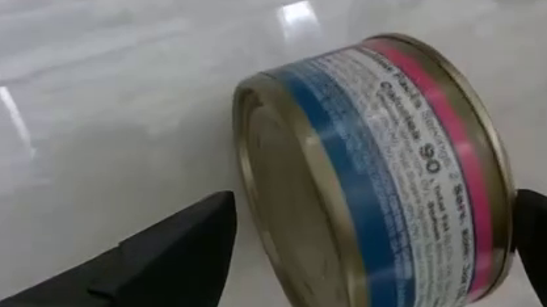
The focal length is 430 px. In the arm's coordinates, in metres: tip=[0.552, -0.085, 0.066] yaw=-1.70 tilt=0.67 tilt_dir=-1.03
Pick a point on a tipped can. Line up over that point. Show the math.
Tipped can: pixel (374, 186)
Spot straight below the gripper: (367, 212)
Error right in the picture ≈ -0.011 m
Error up in the picture ≈ 0.009 m
Picture right, in the arm's axes = (cos(yaw), sin(yaw)) = (cos(-1.70), sin(-1.70)) = (-0.129, -0.992)
Picture up, in the arm's axes = (-sin(yaw), cos(yaw)) = (0.992, -0.129)
Move = error right × picture right + error up × picture up = -0.011 × (-0.129, -0.992) + 0.009 × (0.992, -0.129) = (0.010, 0.010) m
Target = tip + move = (0.552, -0.085) + (0.010, 0.010) = (0.562, -0.075) m
Length of the move = √(0.010² + 0.010²) = 0.014 m
Already lined up (within 0.02 m)? 0.014 < 0.02, so yes
